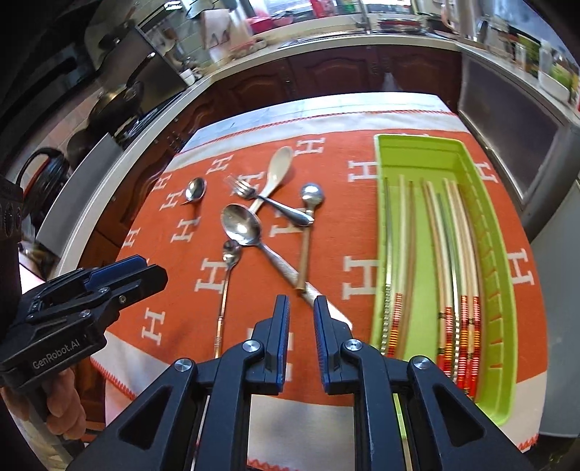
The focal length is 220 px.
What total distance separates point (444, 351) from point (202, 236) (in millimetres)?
313

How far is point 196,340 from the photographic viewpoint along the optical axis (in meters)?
0.21

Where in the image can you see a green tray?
(504, 307)

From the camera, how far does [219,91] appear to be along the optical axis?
79.5cm

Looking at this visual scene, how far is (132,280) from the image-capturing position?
11.4 cm

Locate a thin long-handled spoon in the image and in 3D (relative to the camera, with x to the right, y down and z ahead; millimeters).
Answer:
(224, 286), at (-83, 43, 237)

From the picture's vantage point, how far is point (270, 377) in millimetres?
67

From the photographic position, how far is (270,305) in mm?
215

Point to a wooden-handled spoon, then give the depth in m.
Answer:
(306, 250), 0.229 m

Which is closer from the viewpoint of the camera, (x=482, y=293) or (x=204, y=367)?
(x=204, y=367)

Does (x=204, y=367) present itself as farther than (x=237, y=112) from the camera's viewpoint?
No

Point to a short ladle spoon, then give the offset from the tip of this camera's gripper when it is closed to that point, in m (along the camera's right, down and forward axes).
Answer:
[195, 187], offset (-0.181, -0.140, 0.220)

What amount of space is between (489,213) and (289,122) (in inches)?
15.21

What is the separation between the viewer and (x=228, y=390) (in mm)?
55

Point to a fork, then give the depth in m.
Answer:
(251, 192), 0.304 m

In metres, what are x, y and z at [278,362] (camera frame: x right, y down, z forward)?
(-0.007, 0.042, 0.074)

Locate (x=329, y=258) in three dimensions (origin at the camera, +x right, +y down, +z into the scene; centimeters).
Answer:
(3.0, 1.1, 22.4)

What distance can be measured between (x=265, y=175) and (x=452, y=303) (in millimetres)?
293

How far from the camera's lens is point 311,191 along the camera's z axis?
0.27 meters

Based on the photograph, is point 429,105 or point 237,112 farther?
point 237,112

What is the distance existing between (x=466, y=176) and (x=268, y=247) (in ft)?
0.82

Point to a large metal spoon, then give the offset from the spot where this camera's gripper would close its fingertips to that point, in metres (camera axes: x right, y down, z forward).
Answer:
(241, 225), offset (-0.071, -0.063, 0.133)

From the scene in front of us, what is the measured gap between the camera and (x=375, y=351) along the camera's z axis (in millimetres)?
73
